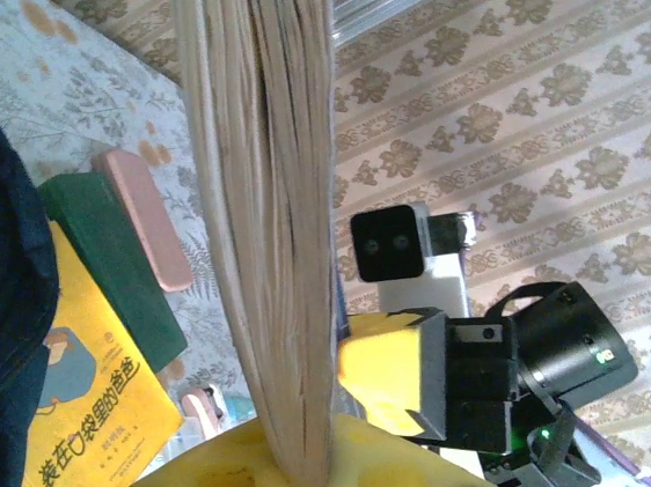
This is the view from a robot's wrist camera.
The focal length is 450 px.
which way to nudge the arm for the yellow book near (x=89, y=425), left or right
For the yellow book near (x=89, y=425), it's left.
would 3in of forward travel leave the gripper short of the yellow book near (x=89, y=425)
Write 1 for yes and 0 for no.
1
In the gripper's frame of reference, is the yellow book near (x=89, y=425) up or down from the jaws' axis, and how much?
Go 6.9in down.
